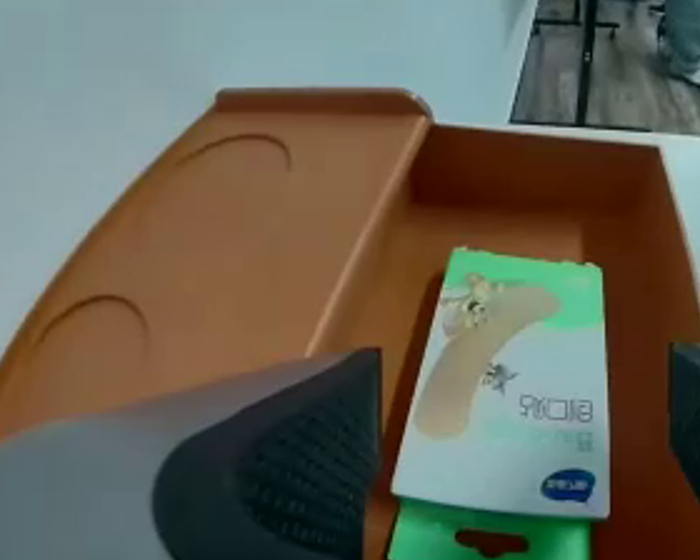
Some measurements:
Would you say the orange container seen at <538, 196> lies more than 4.2 in from where the camera is?
A) No
B) Yes
B
Compute the depth of the small package seen at <506, 386> in camera coordinates.
A) 6.2 in
B) 2.7 in
C) 4.1 in
D) 9.3 in
A
Distance to the surface at <306, 31> exceeds distance to the surface at <586, 406> by how much?
A) 6.3 in
B) 12.9 in
A
